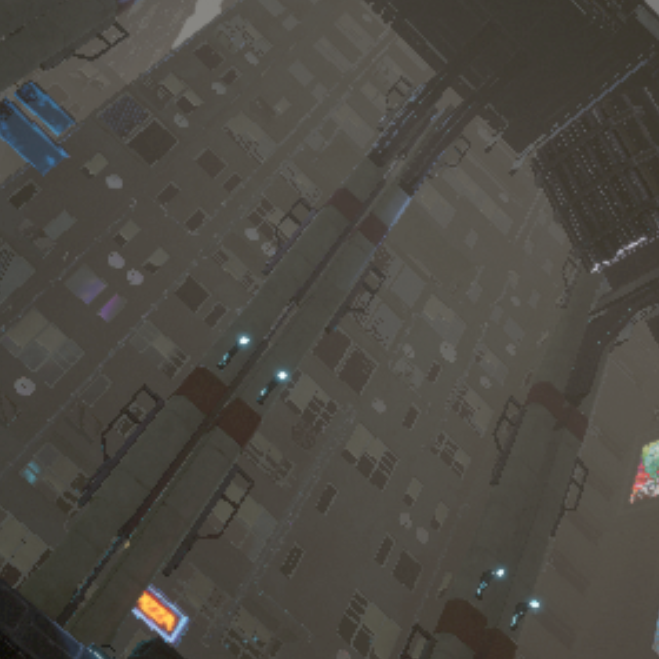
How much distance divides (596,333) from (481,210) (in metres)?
15.2

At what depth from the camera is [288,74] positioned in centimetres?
3785

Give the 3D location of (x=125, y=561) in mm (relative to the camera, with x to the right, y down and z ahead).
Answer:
(-4325, 4937, 15070)

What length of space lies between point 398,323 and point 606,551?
1590cm

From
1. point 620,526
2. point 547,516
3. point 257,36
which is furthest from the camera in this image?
point 620,526

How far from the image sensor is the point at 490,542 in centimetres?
2169

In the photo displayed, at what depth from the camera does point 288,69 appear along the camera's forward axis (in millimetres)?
38177

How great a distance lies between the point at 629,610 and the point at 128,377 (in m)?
24.6

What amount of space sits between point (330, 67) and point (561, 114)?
568 inches

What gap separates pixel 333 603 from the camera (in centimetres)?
2576

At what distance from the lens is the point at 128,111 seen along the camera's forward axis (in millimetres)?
28746

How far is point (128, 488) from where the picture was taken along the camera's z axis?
15.8 m

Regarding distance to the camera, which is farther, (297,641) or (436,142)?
(436,142)

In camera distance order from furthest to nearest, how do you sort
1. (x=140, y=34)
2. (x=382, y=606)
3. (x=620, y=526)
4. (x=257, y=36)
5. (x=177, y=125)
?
(x=140, y=34)
(x=620, y=526)
(x=257, y=36)
(x=177, y=125)
(x=382, y=606)

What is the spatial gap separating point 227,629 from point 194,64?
22.4 meters

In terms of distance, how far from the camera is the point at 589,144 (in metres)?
26.5

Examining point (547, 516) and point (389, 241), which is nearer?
point (547, 516)

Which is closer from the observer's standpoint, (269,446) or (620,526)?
(269,446)

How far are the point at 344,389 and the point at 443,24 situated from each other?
1328cm

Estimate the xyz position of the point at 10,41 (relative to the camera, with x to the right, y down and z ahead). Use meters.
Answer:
(-8.50, -7.58, 19.72)

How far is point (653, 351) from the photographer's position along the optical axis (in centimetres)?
5072

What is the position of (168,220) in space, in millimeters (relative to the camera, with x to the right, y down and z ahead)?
(-6398, -4168, 29303)

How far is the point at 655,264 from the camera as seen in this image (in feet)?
90.3
